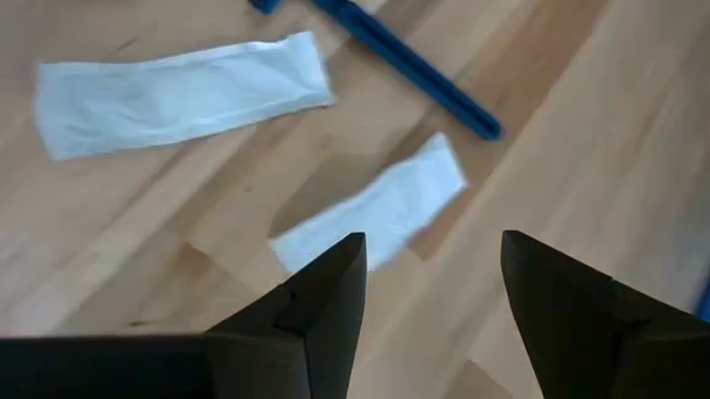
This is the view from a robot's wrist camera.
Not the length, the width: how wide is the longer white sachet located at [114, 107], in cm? Close to 2.7 centimeters.
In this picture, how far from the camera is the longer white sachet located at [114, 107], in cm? It's roughly 12.2 centimeters from the lens.
